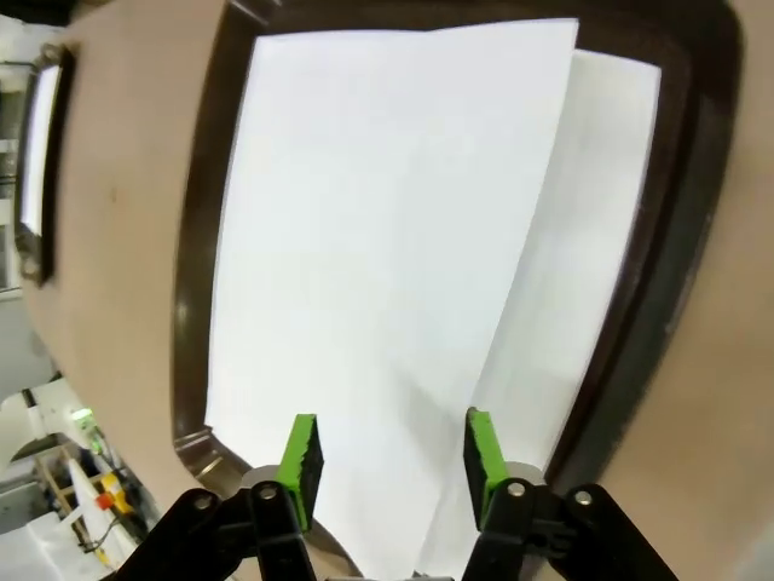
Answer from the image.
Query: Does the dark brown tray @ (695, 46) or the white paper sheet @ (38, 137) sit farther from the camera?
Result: the white paper sheet
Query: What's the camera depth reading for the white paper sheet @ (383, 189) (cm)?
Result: around 21.2 cm
